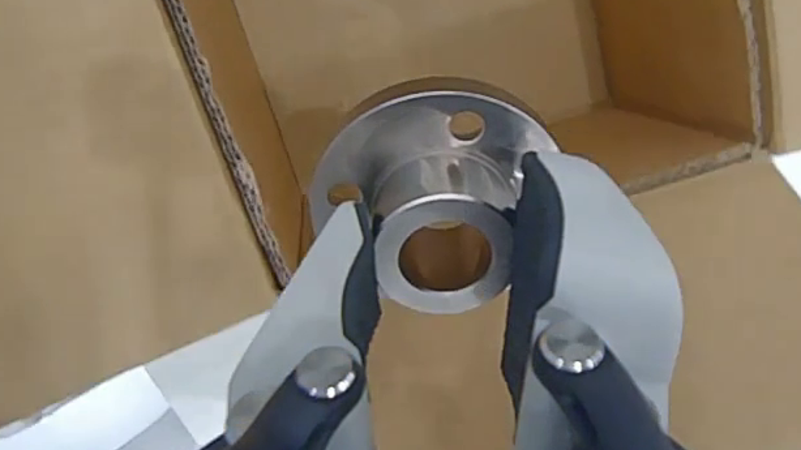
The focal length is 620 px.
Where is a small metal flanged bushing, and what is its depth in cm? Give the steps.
Location: (435, 151)
Edge pixels: (325, 151), (507, 217)
Size in the image = √((507 - 325)² + (217 - 151)²) = 194 px
Actual size ≈ 3.9 cm
Depth = focal length × actual size / size in the image = 620 × 3.9 / 194 = 12.5 cm
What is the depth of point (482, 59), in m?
0.398
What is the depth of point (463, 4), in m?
0.387
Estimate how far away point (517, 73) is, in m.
0.406
